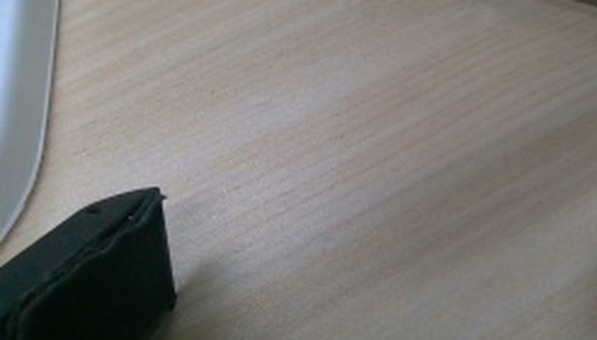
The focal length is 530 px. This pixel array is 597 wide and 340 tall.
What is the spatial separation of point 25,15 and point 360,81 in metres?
0.079

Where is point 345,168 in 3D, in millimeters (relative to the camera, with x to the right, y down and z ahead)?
(10, 0, 111)

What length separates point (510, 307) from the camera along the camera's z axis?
9.4cm

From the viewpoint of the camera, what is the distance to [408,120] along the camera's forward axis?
4.51 inches

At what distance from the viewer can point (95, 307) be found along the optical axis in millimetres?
72

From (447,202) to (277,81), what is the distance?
0.157 ft

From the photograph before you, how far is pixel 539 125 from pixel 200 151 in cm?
7.4

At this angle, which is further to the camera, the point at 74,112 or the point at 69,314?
the point at 74,112

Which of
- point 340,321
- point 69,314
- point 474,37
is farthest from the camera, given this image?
point 474,37

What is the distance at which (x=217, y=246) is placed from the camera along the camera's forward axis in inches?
4.22

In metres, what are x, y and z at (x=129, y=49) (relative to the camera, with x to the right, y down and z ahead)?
(-0.039, -0.028, 0.132)

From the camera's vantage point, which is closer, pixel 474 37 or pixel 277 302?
pixel 277 302

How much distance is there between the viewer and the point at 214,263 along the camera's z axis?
106 millimetres

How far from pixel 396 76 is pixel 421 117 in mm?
12

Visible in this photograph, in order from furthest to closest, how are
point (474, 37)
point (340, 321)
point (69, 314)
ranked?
1. point (474, 37)
2. point (340, 321)
3. point (69, 314)

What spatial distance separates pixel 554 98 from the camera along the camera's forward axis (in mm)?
112

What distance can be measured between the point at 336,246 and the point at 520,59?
0.205 ft

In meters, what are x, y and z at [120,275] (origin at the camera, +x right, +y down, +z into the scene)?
(-0.024, 0.015, 0.076)

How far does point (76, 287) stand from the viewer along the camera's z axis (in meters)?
0.068

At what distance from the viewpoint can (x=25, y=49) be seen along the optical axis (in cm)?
12.9

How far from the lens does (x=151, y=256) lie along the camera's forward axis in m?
0.084

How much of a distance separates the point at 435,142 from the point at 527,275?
0.034 metres

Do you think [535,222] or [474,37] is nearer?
[535,222]
